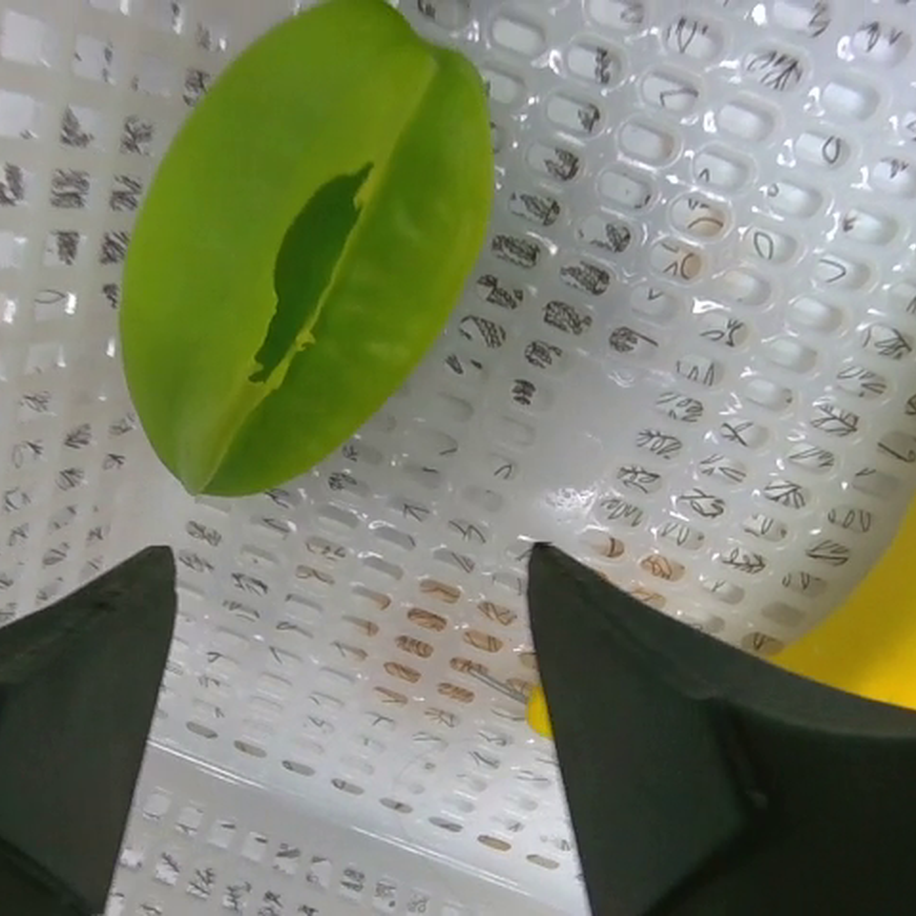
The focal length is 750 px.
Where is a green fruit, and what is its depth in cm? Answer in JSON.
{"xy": [308, 237], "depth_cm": 11.6}
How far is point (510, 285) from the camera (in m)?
0.164
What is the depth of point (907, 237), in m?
0.149
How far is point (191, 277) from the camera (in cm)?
12.4
